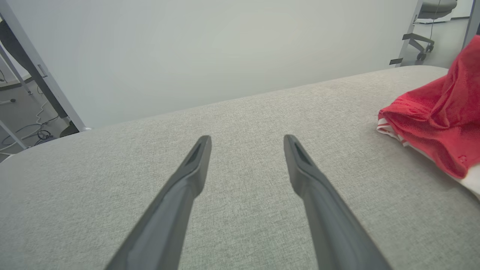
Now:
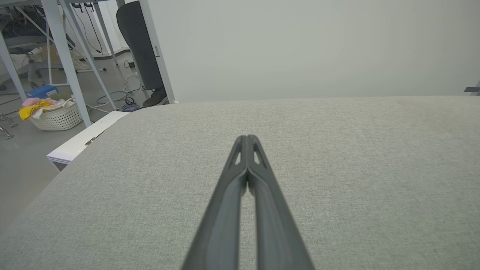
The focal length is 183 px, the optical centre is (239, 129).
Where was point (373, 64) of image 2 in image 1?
[300, 51]
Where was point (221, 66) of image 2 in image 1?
[133, 77]
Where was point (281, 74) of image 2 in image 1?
[208, 75]
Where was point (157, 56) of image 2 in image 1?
[45, 76]
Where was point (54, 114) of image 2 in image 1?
out of view
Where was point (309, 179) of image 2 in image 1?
[226, 228]
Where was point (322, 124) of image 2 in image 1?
[247, 131]
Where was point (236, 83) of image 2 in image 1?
[158, 93]
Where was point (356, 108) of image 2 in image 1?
[286, 102]
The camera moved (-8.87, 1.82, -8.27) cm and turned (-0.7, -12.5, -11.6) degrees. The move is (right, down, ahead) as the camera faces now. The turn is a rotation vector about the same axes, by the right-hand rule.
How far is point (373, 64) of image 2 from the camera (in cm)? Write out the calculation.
In image 1: (300, 51)
Lens distortion: small
Corrected for the turn = (300, 51) rotated by (0.7, 12.5, 11.6) degrees = (366, 59)
Parallax in x = 366 − 373 = -7 px, too small to triangulate
Depth by eye ≈ 62.3 cm
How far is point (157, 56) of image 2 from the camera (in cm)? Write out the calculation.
In image 1: (45, 76)
Lens distortion: too large to triangulate
Depth by eye ≈ 66.8 cm
